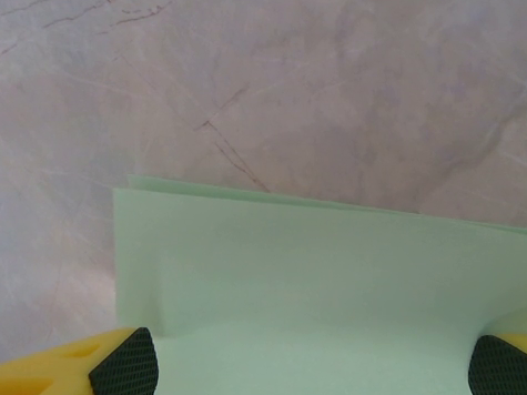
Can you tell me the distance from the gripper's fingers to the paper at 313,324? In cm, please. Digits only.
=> 0.7
